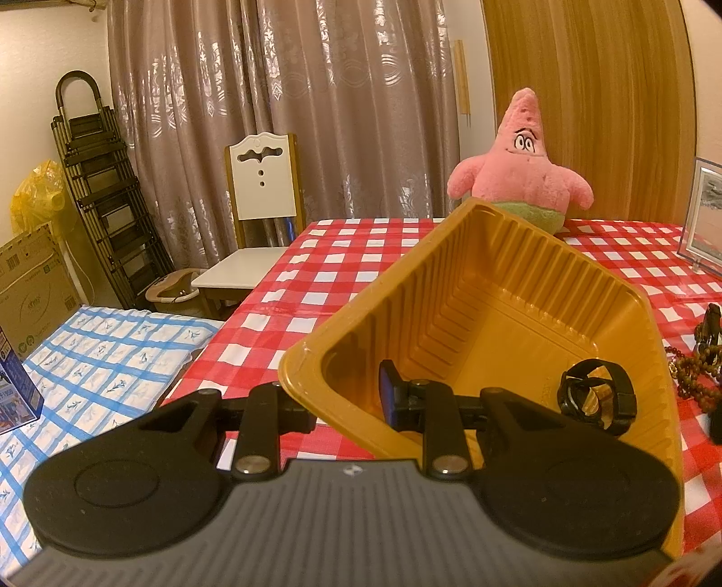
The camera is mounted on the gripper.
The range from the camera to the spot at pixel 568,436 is 2.3 inches.
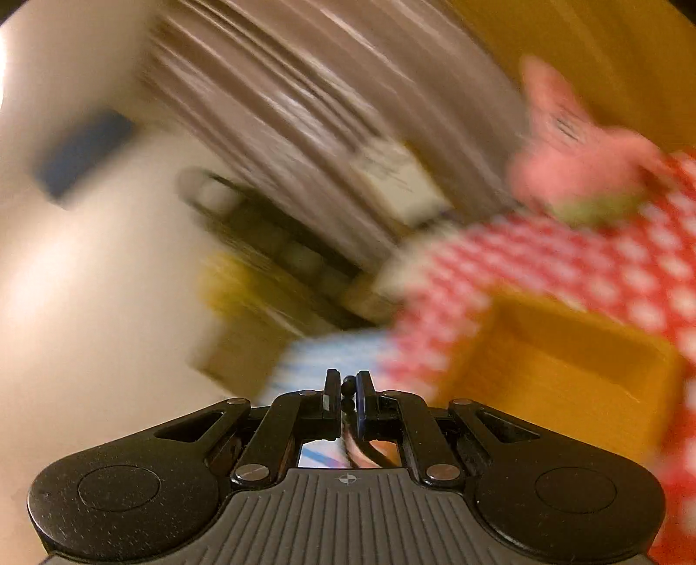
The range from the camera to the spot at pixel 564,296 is 14.0 inches.
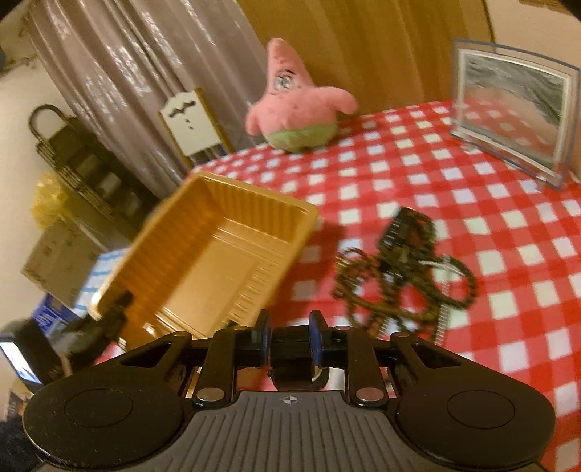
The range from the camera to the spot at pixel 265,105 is 19.2 inches.
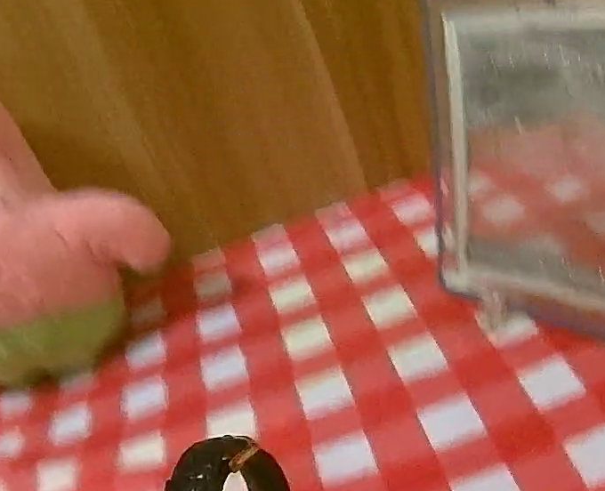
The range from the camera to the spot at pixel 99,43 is 18.7 inches.
